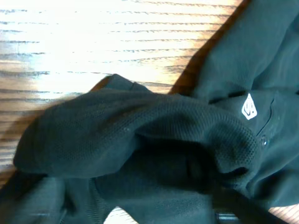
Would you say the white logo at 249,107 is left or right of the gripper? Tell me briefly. Right for the white logo at 249,107.
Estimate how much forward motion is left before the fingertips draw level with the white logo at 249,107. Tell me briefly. The white logo at 249,107 is 9 centimetres ahead.
